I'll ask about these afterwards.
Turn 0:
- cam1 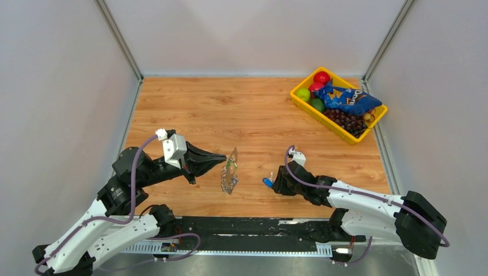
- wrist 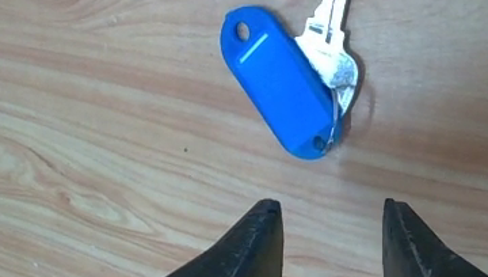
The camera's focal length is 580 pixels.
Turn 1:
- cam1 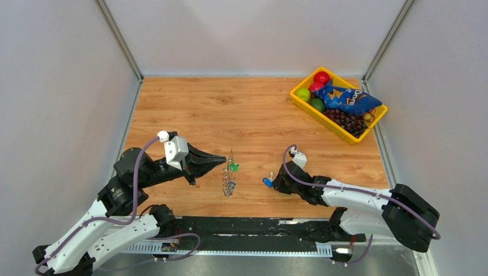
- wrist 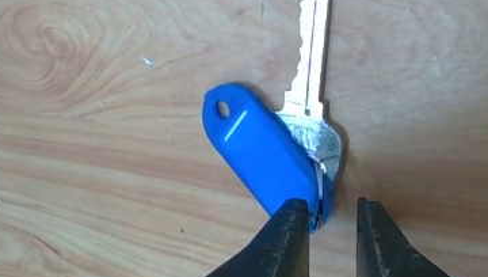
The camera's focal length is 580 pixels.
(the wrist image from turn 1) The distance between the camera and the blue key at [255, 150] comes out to 16.0 cm.
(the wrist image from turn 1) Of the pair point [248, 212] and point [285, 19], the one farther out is point [248, 212].
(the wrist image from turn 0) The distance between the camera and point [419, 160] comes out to 15.3 cm.
